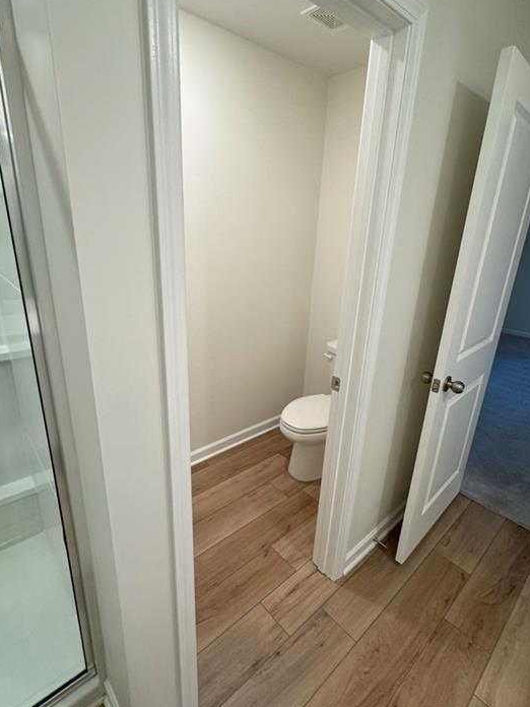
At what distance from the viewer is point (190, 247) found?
6.13 feet

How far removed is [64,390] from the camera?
88 cm

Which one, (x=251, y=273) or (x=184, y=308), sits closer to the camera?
(x=184, y=308)

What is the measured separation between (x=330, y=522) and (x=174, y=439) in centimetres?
101

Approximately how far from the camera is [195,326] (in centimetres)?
202

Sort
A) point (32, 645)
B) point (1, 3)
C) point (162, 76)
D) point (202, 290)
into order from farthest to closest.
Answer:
point (202, 290)
point (32, 645)
point (1, 3)
point (162, 76)

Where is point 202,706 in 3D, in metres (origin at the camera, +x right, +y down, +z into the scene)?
(-0.20, 1.13, 1.16)

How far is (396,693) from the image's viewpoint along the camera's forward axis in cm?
122

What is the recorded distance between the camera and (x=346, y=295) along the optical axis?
1233 millimetres

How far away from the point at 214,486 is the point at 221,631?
0.78m

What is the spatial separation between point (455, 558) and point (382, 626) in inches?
21.5

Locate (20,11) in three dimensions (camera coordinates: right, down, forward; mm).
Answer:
(-427, -597, 594)

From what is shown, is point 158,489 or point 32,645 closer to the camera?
point 158,489

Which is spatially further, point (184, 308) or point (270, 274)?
point (270, 274)

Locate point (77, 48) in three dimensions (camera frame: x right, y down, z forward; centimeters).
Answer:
(-27, -44, 49)

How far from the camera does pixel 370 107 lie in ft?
3.43

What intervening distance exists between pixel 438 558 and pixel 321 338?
4.79 feet

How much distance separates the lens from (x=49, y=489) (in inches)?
44.9

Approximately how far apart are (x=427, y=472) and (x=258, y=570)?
2.84 feet

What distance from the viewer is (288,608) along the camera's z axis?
147 cm

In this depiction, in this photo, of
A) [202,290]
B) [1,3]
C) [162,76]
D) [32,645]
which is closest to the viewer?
[162,76]

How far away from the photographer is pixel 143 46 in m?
0.54

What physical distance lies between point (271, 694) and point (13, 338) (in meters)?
1.43
